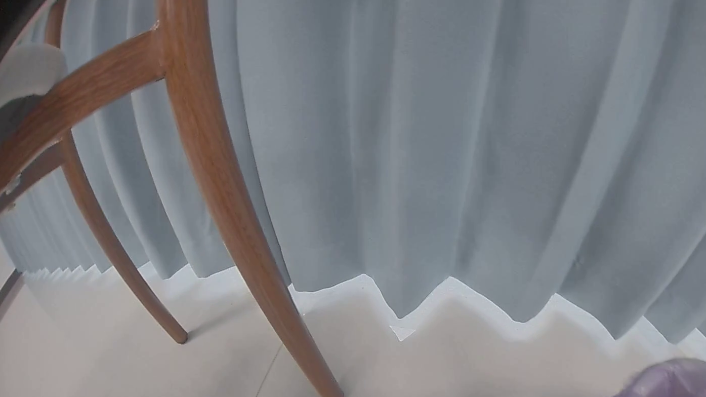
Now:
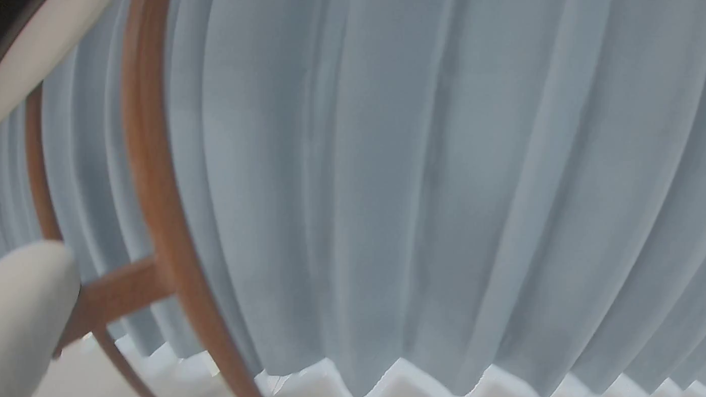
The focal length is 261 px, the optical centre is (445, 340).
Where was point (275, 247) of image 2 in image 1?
[312, 119]
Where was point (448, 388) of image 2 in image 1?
[507, 312]
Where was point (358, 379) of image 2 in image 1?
[402, 288]
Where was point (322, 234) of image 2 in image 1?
[370, 108]
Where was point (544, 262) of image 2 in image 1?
[635, 162]
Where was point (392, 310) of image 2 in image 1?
[450, 205]
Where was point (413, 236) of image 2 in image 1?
[482, 112]
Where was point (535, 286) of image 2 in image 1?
[622, 191]
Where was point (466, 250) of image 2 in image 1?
[551, 124]
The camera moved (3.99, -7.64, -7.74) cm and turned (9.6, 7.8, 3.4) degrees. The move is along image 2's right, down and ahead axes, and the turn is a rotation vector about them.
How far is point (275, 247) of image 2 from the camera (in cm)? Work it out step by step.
In image 1: (312, 119)
Lens distortion: too large to triangulate
Depth ≈ 32.0 cm
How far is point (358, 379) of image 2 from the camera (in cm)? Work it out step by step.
In image 1: (402, 288)
Lens distortion: small
Without the rotation = (402, 288) rotated by (-9.6, -7.8, -3.4) degrees = (364, 335)
Shift in y = 335 − 379 = -44 px
Pixels from centre = 335 − 340 = -5 px
Depth = (focal length × move down − pixels from centre × move ahead) / shift = (261 × (-7.64) − (-5) × (-7.74)) / (-44) = (-1994.04 − 38.7) / (-44) = -2032.74 / (-44) = 46.2 cm
